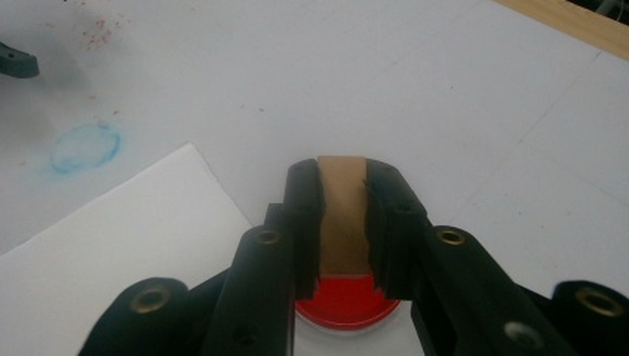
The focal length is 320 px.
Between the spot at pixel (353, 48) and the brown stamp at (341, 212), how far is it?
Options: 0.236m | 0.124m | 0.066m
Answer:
0.236m
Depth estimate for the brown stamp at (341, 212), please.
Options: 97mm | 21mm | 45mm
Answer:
97mm
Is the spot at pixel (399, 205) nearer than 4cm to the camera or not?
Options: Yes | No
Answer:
No
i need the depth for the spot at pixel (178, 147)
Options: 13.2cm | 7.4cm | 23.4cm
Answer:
23.4cm
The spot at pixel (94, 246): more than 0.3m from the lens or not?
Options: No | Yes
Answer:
No
